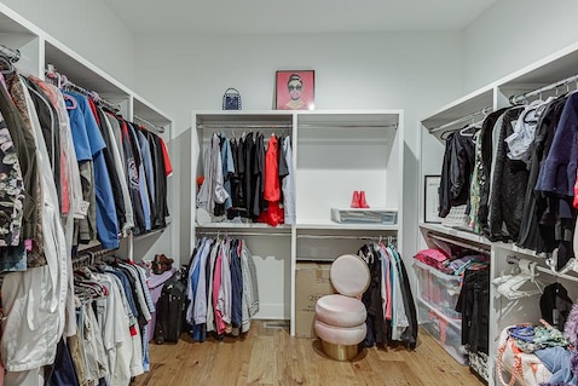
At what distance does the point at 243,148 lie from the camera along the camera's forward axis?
289cm

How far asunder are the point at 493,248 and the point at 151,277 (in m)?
2.45

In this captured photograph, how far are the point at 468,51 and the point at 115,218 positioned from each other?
3.26 meters

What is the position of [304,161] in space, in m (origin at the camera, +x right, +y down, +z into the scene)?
(0.13, -0.30, 3.31)

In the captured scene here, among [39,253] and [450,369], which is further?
[450,369]

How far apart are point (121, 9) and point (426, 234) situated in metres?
3.30

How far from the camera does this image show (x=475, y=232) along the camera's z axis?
238 cm

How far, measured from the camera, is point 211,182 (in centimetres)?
288

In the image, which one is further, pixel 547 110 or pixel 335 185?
pixel 335 185

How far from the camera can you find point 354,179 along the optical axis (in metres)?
3.32

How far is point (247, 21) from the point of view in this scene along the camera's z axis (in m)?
2.99

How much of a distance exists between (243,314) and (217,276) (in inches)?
14.9

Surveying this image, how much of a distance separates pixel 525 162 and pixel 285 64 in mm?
2135

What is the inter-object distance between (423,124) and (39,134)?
3049 millimetres

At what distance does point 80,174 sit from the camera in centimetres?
145

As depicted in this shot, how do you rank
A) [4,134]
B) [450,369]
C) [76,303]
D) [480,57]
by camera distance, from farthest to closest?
[480,57], [450,369], [76,303], [4,134]

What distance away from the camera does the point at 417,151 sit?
3.36 metres

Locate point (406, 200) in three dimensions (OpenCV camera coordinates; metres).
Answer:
(1.08, 0.07, 3.39)

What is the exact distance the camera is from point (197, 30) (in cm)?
315

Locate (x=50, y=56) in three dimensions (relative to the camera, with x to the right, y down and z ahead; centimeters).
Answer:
(-108, -62, 145)

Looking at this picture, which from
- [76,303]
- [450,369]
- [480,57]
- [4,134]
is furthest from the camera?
[480,57]

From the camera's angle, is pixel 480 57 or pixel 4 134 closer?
pixel 4 134

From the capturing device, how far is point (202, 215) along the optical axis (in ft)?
9.53
